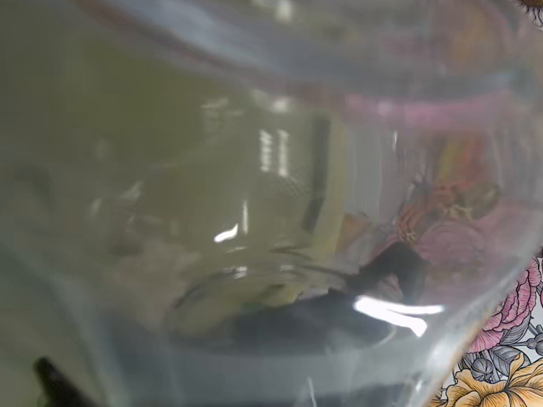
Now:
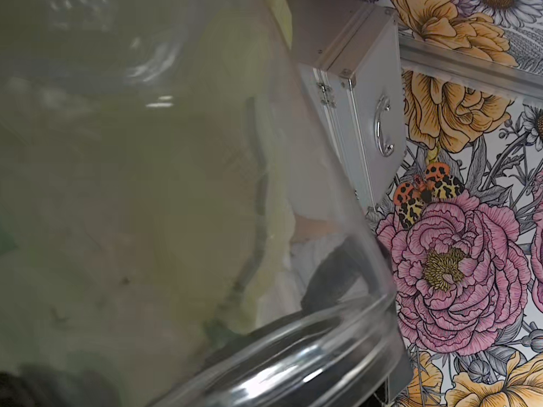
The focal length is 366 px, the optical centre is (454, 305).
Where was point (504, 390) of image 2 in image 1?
[505, 391]
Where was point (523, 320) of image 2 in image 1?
[529, 323]
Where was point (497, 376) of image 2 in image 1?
[499, 376]
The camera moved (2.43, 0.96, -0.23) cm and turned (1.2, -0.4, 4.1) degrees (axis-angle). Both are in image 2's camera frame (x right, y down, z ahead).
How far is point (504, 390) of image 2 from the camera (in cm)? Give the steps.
Same point in image 1: (505, 391)
Lens distortion: small, but non-square pixels can throw off triangulation
Depth by eye ~ 84.5 cm
